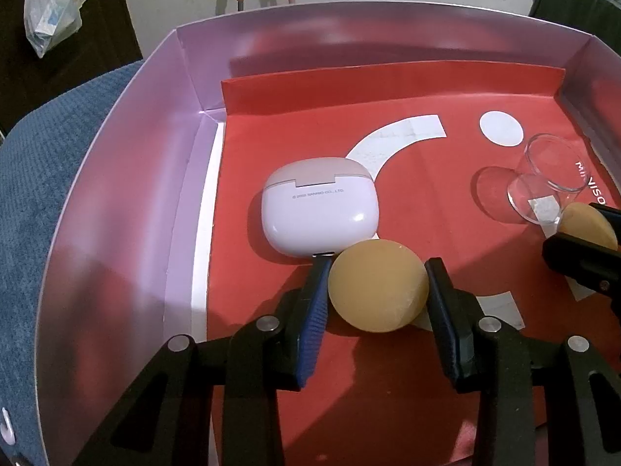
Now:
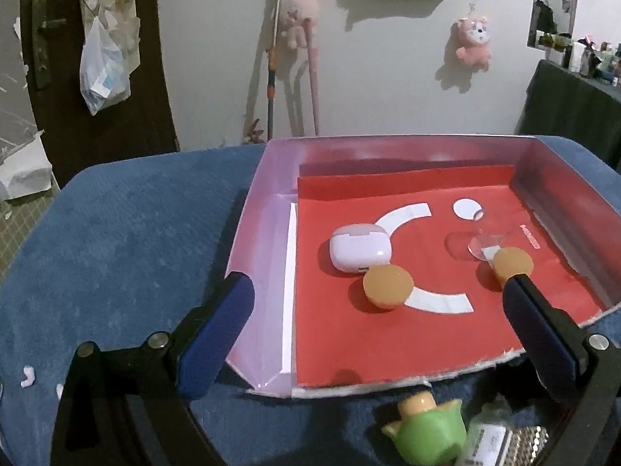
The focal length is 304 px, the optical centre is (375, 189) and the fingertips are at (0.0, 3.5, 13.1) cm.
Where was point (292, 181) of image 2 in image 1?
[219, 87]
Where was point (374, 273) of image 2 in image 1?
[344, 266]
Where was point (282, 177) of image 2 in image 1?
[206, 82]
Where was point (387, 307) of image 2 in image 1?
[377, 331]
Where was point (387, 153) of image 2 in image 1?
[371, 34]
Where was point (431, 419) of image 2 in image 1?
out of view
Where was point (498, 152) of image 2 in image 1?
[539, 47]
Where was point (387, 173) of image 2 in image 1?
[372, 64]
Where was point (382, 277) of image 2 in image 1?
[362, 276]
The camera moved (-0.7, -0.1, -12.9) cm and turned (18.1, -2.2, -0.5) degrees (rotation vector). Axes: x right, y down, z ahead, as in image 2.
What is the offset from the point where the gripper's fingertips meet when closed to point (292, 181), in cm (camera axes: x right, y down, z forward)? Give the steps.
Match in image 1: (219, 87)
Lens distortion: too large to triangulate
Depth by eye ~ 32.1 cm
Right of the camera ~ -9.1 cm
Down from the camera ~ -0.9 cm
Offset = (right, down, depth) - fingertips = (-9.1, -0.9, 32.1) - (0.0, 3.5, 13.1) = (-9.1, -4.4, 19.0) cm
Between the fingers? no
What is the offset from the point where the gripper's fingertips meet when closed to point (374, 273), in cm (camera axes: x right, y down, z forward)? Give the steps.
Match in image 1: (344, 266)
Lens distortion: small
With the camera's turn undone = (344, 266) rotated by (-18.1, 2.2, 0.5) degrees = (351, 380)
Disparity in y = 380 - 273 = 107 px
Pixels from centre = 380 - 189 = 191 px
Depth = (focal length * move down - pixels from centre * move ahead) / disparity = (304 * (-0.1) - 191 * (-12.9)) / 107 = (-30.4 - (-2463.9)) / 107 = 2433.5 / 107 = 22.7 cm
Right of the camera ~ -0.1 cm
Down from the camera ~ 6.5 cm
Offset = (right, down, depth) - fingertips = (-0.1, 6.5, 22.7) - (0.0, 3.5, 13.1) = (-0.1, 3.0, 9.6) cm
Between the fingers? no
